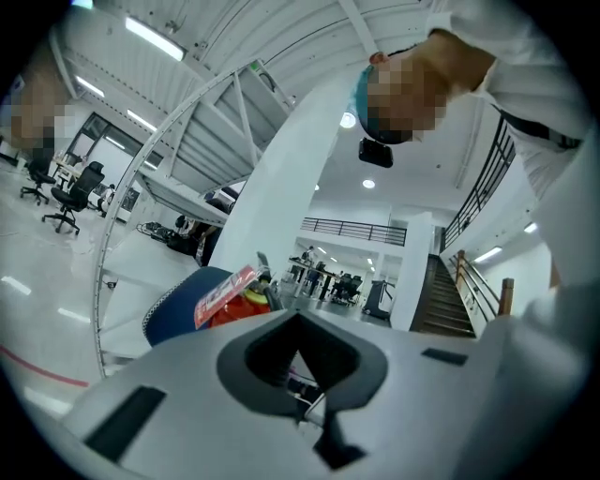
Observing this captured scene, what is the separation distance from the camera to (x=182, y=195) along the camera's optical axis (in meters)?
0.442

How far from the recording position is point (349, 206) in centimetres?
585.4

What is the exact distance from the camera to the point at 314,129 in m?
0.656

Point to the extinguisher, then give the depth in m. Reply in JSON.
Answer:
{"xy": [247, 303], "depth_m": 0.197}

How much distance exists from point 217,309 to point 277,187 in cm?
50.1

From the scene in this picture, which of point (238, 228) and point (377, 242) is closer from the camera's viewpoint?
point (238, 228)

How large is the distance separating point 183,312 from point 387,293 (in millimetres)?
3928

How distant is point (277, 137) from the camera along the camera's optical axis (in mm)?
660

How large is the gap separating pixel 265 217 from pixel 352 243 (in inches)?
209.19

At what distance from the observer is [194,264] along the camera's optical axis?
907 millimetres

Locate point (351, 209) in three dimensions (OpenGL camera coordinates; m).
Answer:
(2.260, 1.324, -5.762)

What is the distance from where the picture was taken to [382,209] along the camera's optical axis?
5051 mm

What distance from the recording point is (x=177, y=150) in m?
0.867

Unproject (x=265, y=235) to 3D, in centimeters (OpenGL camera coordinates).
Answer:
(-12.6, 1.8, -54.6)

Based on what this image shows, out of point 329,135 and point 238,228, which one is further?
point 329,135

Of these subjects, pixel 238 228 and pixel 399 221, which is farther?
pixel 399 221

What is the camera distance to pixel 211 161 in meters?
0.955

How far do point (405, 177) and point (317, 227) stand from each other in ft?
13.318
